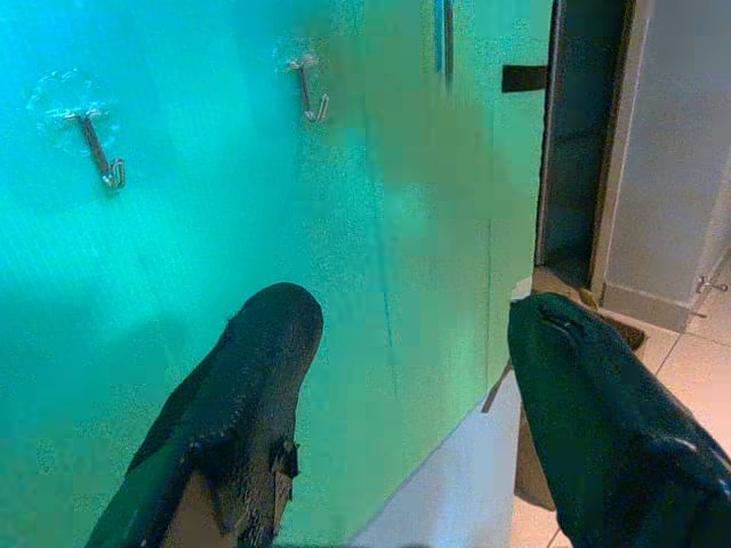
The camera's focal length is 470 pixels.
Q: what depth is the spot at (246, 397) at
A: About 66 millimeters.
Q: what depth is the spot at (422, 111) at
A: About 275 millimeters.
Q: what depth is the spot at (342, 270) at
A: About 259 millimeters.
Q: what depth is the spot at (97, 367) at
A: About 166 millimeters.
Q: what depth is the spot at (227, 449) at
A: About 61 millimeters.
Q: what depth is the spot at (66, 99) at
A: About 140 millimeters.
